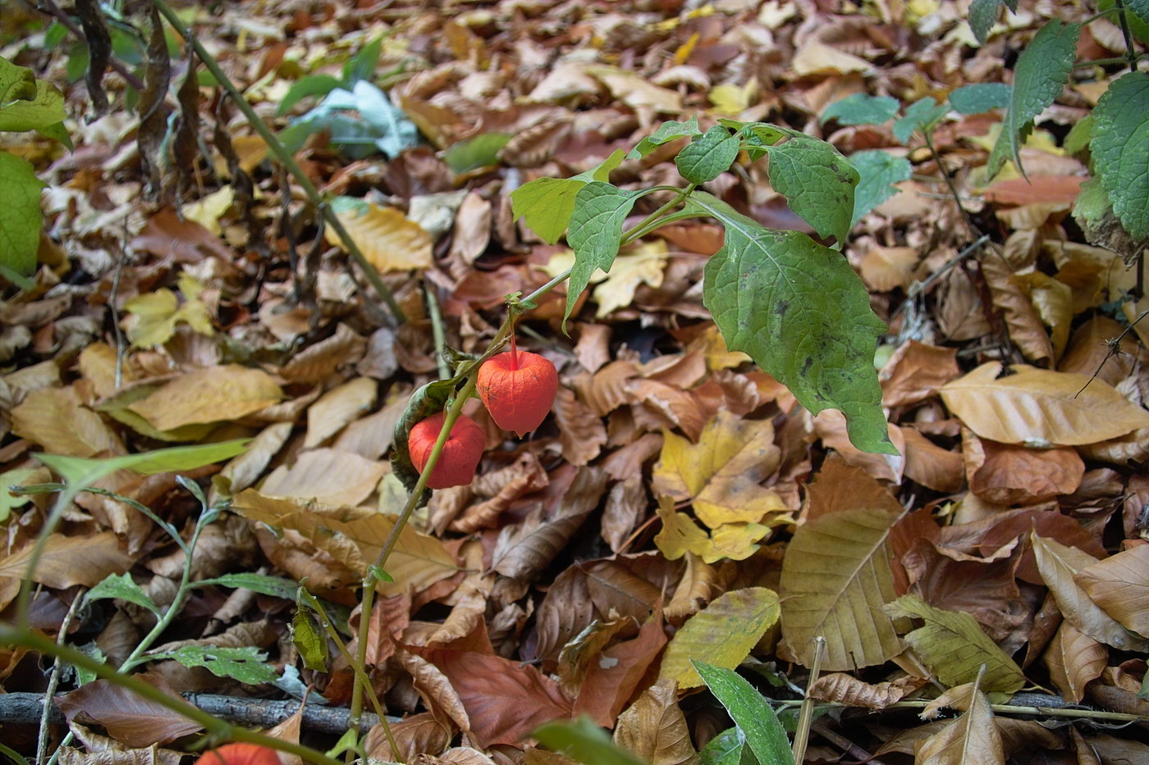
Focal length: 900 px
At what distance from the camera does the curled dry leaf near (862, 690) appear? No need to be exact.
~45 cm.
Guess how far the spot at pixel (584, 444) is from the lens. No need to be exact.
~62 cm.
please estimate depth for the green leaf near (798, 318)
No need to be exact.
~38 cm.
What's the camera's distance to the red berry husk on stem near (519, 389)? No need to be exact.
~38 cm.
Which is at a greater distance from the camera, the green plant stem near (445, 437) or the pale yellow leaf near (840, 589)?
The pale yellow leaf.
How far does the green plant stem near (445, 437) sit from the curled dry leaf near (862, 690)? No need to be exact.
~24 cm.
